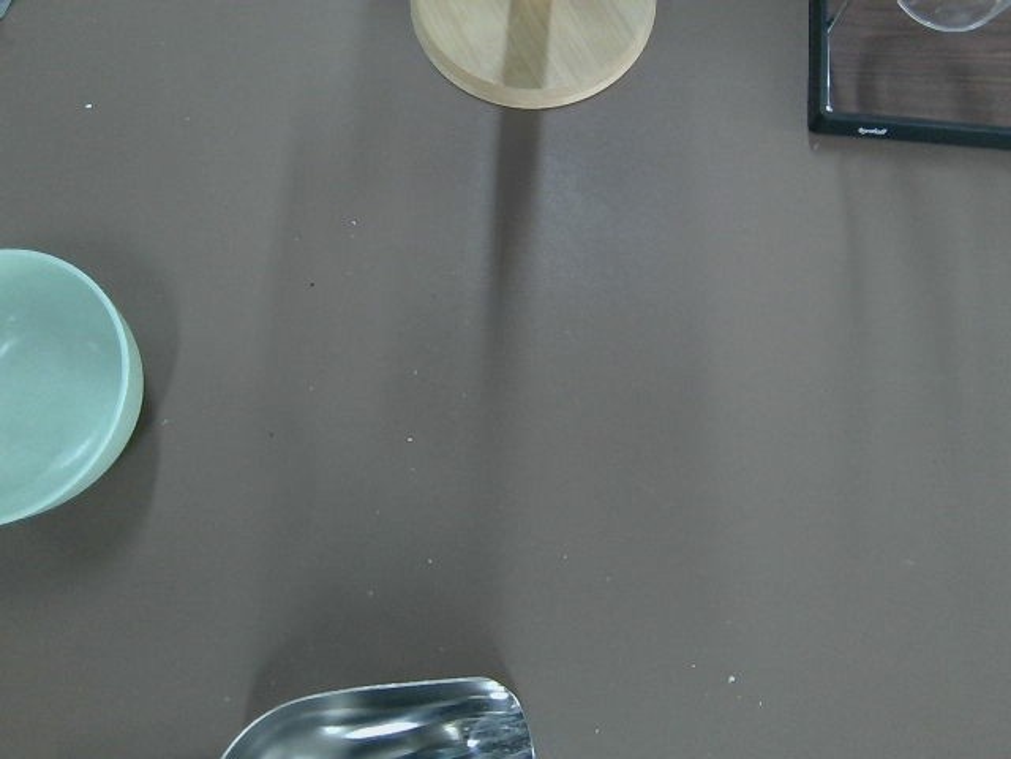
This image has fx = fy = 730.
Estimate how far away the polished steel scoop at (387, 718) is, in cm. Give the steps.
True span ≈ 12.4 cm
Opposite edges: (258, 718), (525, 718)
Apparent span = 525 - 258 = 267 px
Depth = focal length · true span / apparent span = 730 · 12.4 / 267 = 33.9 cm
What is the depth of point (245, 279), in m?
0.42
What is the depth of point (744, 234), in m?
0.42
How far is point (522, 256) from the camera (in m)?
0.42
